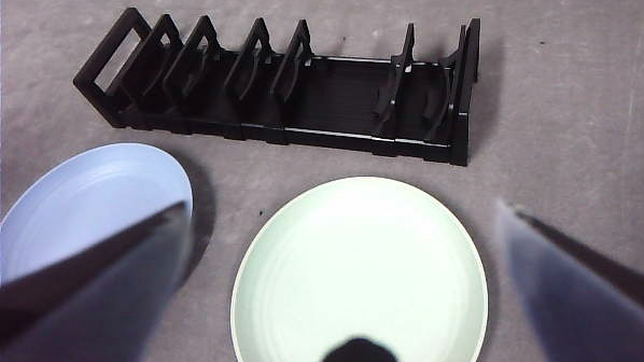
[request] Moving forward 110 mm along where it's aimed, does the hand stay short of the round shallow plate at (364, 256)?
[A] No
[B] Yes
[reply] B
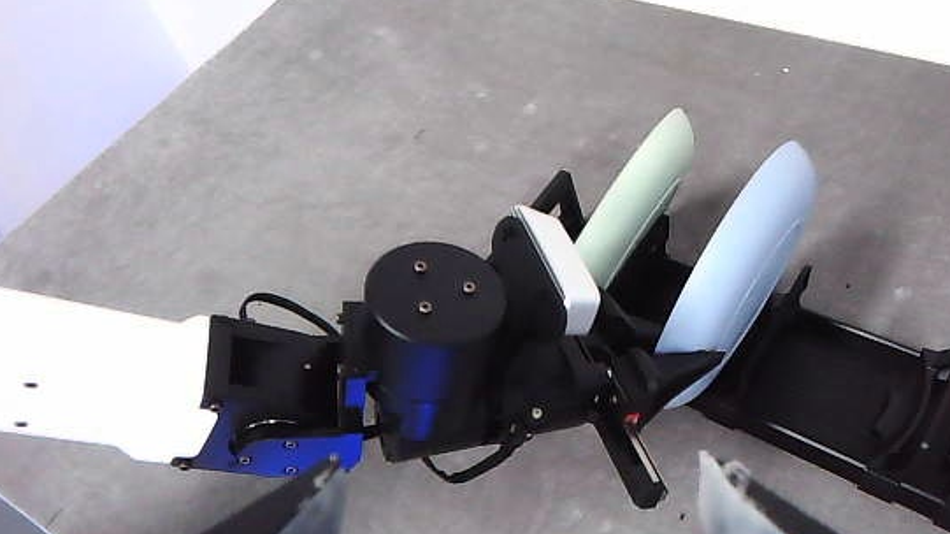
[request] Moving forward 190 mm along where it's aimed, does the hand stay short of the round shallow plate at (743, 259)?
[A] Yes
[B] No
[reply] A
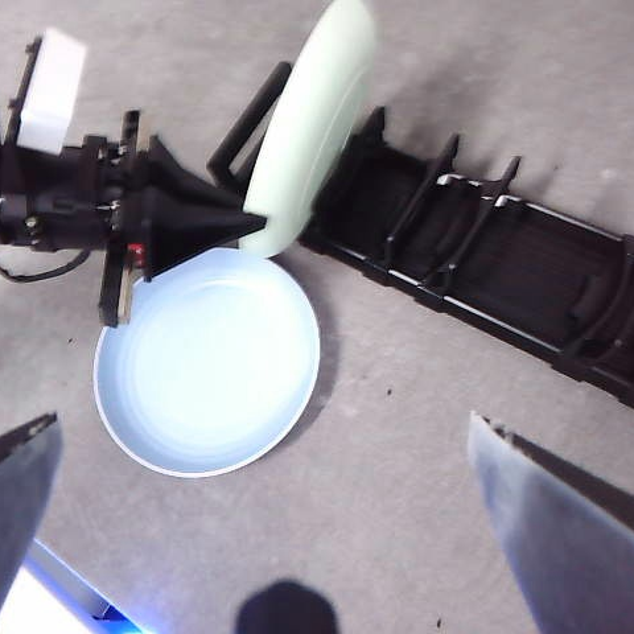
[request] Moving forward 800 mm along where it's aimed, does the hand stay short of the round shallow plate at (205, 382)?
[A] Yes
[B] No
[reply] B
